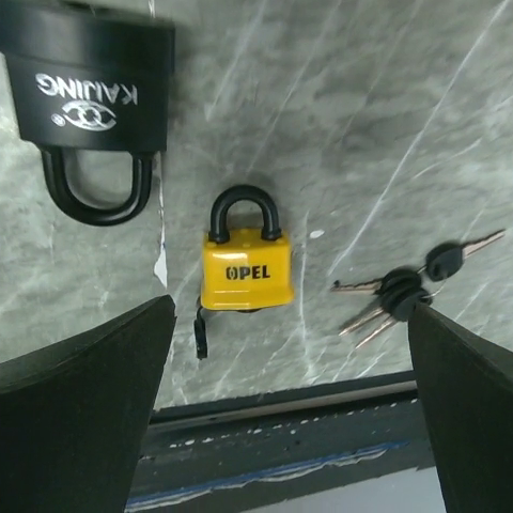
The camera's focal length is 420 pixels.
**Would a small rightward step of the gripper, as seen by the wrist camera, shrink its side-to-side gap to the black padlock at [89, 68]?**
no

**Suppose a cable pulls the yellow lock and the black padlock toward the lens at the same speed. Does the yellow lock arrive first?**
no

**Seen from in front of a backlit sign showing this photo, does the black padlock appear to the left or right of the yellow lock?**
left

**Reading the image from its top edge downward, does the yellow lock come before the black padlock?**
no

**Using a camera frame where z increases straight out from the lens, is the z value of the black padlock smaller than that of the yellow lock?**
yes

